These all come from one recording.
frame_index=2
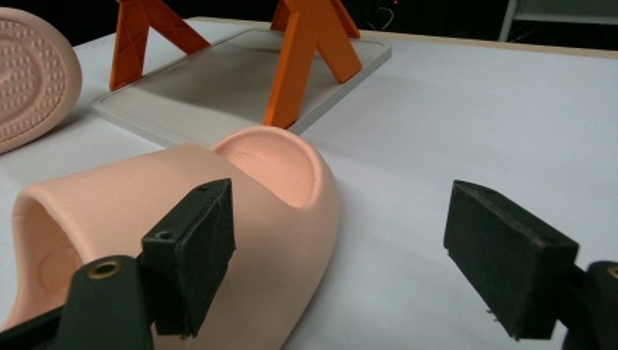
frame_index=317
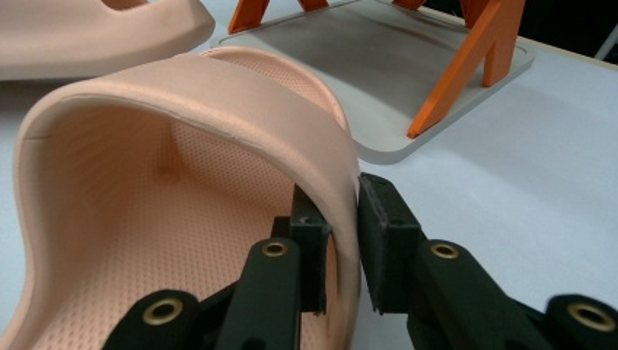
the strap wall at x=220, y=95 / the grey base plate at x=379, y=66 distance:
24.9 centimetres
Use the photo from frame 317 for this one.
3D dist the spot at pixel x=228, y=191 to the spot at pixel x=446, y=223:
12.7 centimetres
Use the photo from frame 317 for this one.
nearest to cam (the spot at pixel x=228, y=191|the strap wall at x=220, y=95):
The strap wall at x=220, y=95
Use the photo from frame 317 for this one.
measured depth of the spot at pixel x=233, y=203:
17.9 centimetres
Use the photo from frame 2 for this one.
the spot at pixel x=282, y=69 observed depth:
22.3 centimetres
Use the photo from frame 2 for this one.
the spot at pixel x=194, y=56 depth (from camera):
41.0 centimetres
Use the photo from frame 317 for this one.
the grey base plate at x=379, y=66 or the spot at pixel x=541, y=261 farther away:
The grey base plate at x=379, y=66
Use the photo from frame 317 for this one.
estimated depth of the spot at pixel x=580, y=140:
24.0 centimetres
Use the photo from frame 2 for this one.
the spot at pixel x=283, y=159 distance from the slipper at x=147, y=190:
8.9 centimetres
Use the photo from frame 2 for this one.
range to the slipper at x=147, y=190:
11.4 centimetres
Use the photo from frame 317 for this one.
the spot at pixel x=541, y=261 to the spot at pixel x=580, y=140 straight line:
13.4 centimetres
